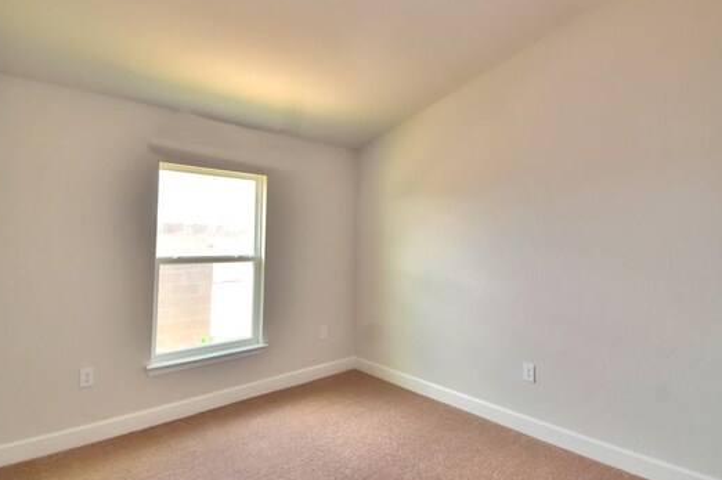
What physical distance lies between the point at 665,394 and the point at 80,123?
12.3 feet

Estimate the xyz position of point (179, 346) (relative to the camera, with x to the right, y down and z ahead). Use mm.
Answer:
(-1325, 773, 3067)

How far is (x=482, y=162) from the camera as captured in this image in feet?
9.77

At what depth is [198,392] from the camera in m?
3.10

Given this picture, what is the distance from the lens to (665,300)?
2.11 m

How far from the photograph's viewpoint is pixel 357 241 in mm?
4097

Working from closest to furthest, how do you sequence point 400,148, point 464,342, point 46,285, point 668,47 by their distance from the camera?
point 668,47 < point 46,285 < point 464,342 < point 400,148

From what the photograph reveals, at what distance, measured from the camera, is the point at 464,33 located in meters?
2.45

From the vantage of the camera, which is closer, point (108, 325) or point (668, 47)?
point (668, 47)

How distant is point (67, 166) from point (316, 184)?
1.87 meters

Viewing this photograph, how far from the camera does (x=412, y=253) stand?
352cm

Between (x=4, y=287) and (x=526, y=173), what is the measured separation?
324 cm

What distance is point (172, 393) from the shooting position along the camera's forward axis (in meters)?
2.98

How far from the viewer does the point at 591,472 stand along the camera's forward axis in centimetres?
224

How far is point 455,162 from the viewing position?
3.17 m

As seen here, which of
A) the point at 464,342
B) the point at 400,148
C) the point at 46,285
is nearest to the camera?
the point at 46,285

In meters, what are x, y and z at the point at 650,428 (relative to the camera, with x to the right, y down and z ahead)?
(1.57, 1.01, 2.16)

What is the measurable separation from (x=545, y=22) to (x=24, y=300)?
140 inches

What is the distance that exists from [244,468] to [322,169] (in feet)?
8.12

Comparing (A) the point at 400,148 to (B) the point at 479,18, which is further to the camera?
(A) the point at 400,148

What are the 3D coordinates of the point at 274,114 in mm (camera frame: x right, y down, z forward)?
(-676, -1001, 3180)

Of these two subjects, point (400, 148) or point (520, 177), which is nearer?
point (520, 177)

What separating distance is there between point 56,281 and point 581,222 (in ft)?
10.6
